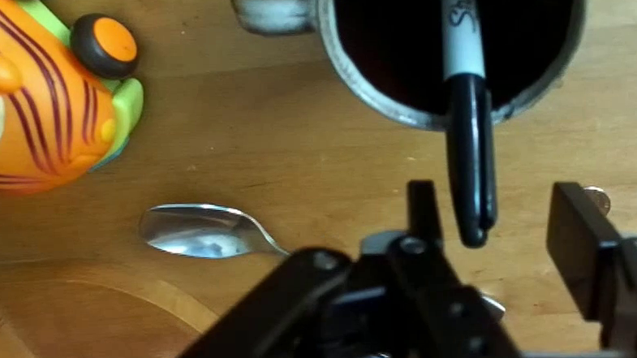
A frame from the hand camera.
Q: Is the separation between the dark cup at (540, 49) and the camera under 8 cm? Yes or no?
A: no
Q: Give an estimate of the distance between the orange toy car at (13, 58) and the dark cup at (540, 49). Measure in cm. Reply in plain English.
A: Straight-line distance, the orange toy car at (13, 58) to the dark cup at (540, 49): 19.4 cm.
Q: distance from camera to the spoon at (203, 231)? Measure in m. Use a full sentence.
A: Relative to the camera, the spoon at (203, 231) sits at a depth of 0.323 m.
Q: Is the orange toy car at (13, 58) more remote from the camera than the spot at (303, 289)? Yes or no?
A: yes
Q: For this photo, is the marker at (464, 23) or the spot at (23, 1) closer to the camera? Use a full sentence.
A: Comparing how far the marker at (464, 23) and the spot at (23, 1) are from the camera, the nearer is the marker at (464, 23).
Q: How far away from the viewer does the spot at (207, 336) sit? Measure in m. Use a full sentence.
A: The range from the camera to the spot at (207, 336) is 0.101 m.
